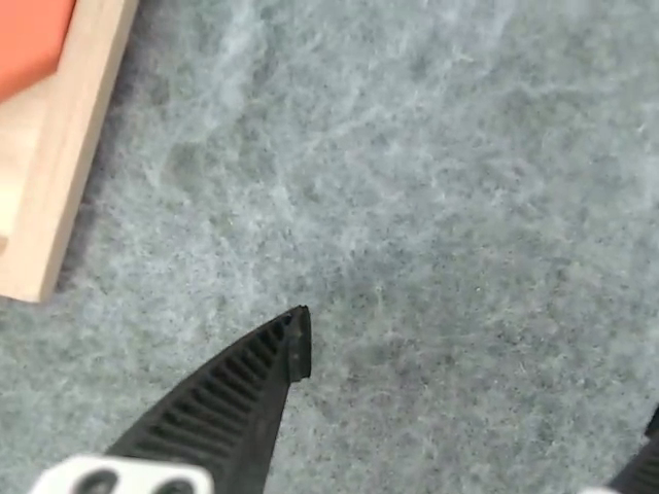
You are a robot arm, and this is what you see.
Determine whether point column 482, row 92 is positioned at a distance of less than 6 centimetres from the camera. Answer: no
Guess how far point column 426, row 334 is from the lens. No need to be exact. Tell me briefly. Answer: 14 centimetres, roughly.
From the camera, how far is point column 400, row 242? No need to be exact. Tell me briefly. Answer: Point column 400, row 242 sits about 14 centimetres away.
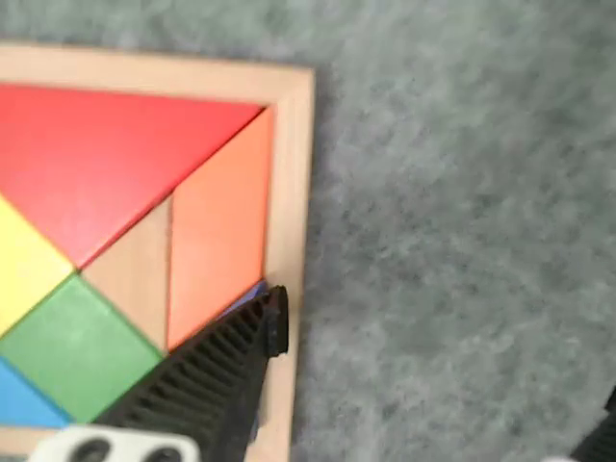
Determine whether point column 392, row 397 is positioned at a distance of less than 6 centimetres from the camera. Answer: no
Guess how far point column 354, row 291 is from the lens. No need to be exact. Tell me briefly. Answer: 13 centimetres, roughly.
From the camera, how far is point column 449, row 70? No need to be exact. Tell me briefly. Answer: Point column 449, row 70 sits about 12 centimetres away.
